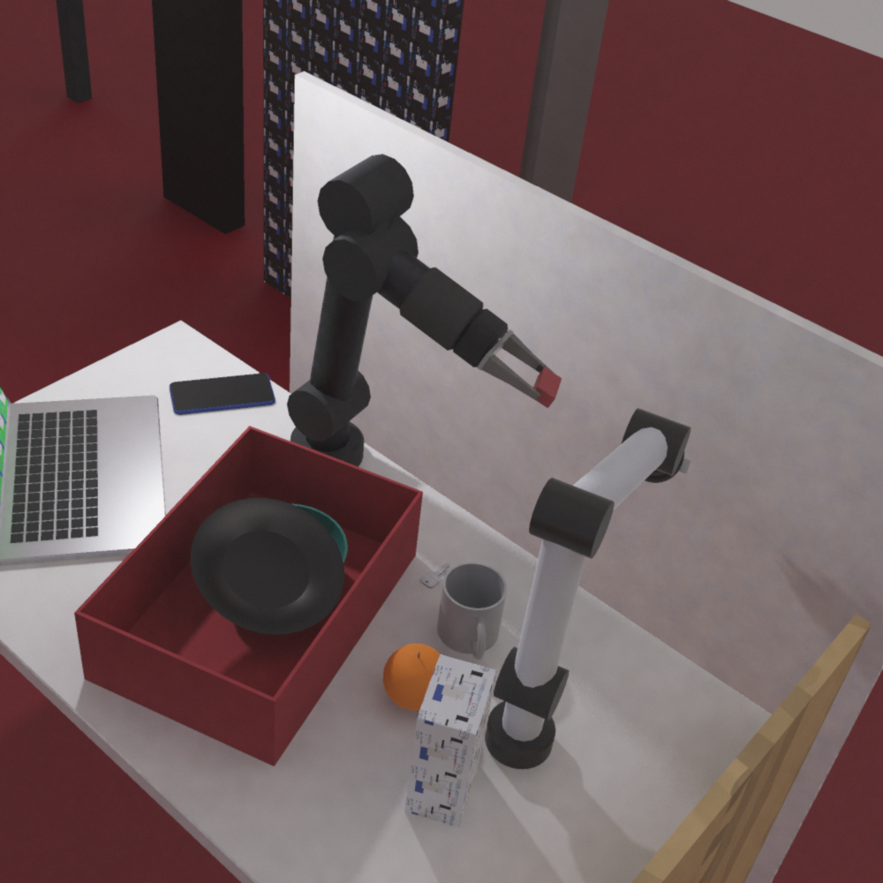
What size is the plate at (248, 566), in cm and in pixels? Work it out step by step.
Actual span ≈ 19.0 cm
Endpoints: (192, 566), (343, 566)
Span in pixels = 343 − 192 = 151 px
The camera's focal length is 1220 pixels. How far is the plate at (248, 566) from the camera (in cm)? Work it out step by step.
Distance from the camera = focal length × actual span / span in pixels = 1220 × 19.0 / 151 = 153.5 cm
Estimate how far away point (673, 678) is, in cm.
154.5
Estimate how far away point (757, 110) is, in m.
4.83
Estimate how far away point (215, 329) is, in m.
3.40
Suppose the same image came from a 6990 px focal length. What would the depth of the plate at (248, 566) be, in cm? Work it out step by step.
Distance from the camera = focal length × actual span / span in pixels = 6990 × 19.0 / 151 = 879.5 cm
